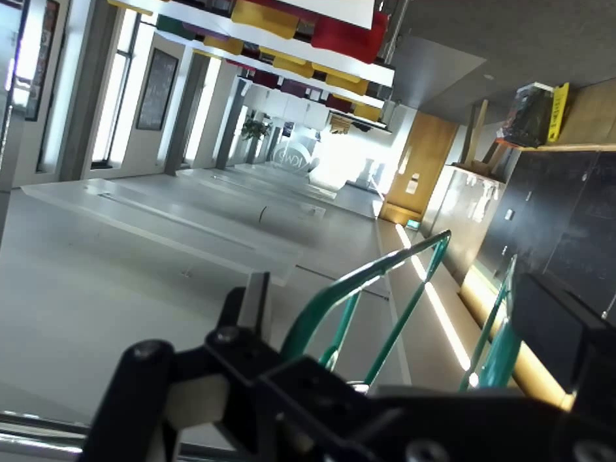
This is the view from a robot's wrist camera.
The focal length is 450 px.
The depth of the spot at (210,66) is 702 cm.
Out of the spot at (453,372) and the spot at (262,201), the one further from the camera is the spot at (262,201).
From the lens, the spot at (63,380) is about 224 cm away.
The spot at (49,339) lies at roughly 249 cm from the camera.
